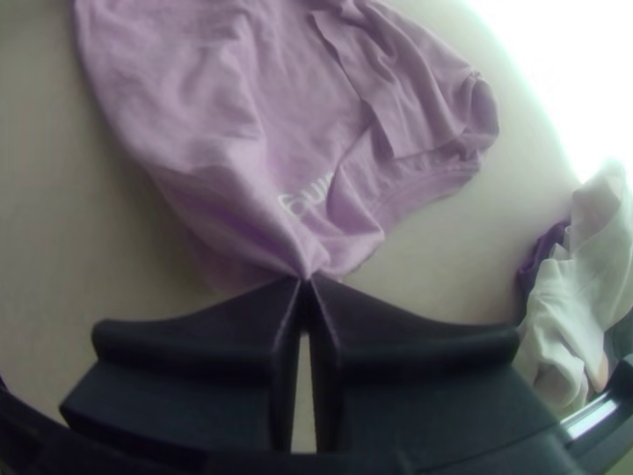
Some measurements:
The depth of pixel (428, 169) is 22.3 centimetres.
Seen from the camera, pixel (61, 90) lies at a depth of 14.9 centimetres.
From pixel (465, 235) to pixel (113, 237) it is 25.6 centimetres.
